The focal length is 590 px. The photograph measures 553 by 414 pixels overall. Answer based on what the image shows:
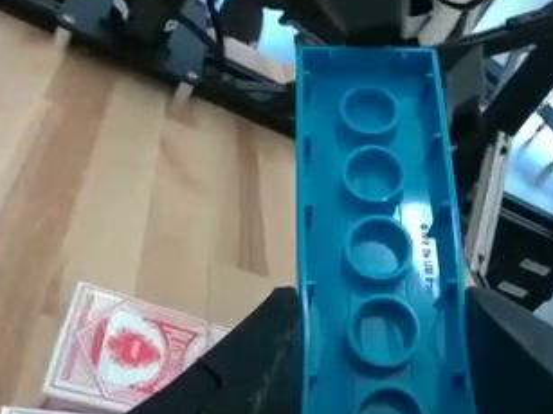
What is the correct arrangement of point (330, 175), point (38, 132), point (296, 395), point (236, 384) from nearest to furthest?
point (236, 384) → point (296, 395) → point (330, 175) → point (38, 132)

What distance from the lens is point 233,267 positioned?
1.295ft

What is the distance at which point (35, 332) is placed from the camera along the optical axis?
289 millimetres

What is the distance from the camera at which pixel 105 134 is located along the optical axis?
1.440 feet

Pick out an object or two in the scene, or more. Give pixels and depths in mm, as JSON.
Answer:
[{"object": "long blue block", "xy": [375, 263], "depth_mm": 109}]

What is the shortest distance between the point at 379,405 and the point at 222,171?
1.277ft

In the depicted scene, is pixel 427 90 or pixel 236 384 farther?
pixel 427 90

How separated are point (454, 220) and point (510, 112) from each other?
0.529 metres

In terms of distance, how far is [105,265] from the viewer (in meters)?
0.343

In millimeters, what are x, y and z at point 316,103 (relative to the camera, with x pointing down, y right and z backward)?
(-22, 9, -127)

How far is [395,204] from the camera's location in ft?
0.374

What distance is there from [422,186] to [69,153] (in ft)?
1.087

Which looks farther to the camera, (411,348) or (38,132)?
(38,132)

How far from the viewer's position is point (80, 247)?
0.343 meters

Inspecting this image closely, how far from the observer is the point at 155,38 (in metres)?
0.527

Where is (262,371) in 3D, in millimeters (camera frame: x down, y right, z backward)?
(21, -2, -73)

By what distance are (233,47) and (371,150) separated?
60.5cm

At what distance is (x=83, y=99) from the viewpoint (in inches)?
18.06
